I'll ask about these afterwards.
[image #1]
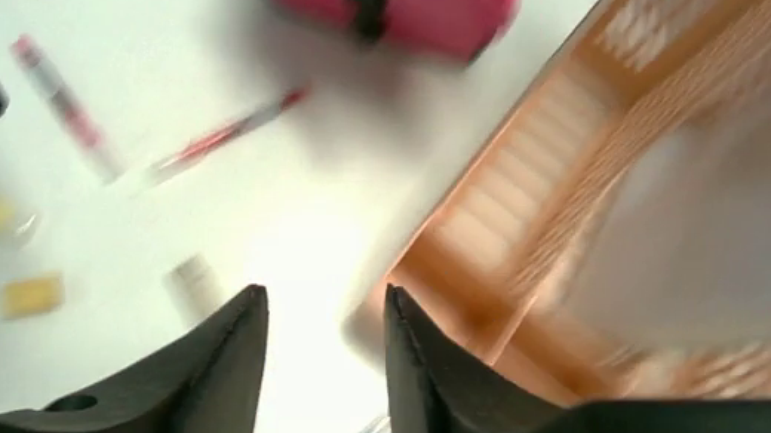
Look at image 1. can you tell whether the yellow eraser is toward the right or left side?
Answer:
left
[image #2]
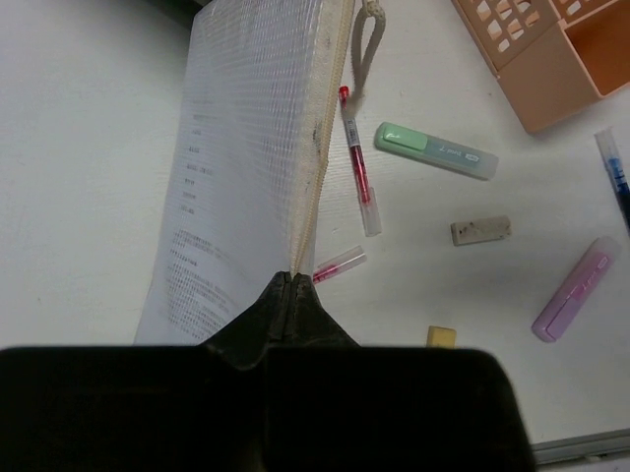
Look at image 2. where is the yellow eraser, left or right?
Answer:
right
